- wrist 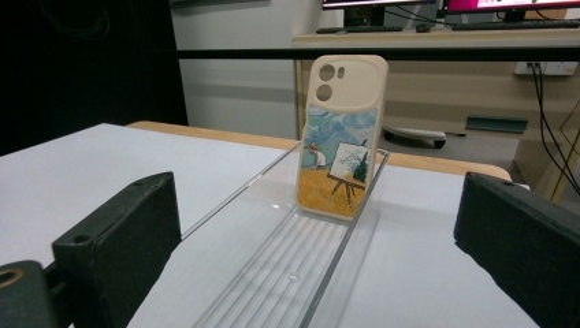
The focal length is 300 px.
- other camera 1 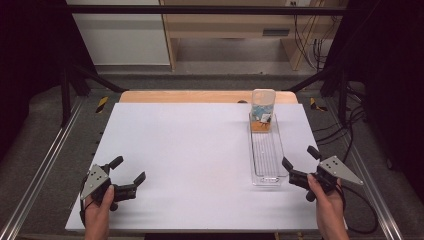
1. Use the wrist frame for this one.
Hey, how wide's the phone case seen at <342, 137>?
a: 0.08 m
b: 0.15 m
a
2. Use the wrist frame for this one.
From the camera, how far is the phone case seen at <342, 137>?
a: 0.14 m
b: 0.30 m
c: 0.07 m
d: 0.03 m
b
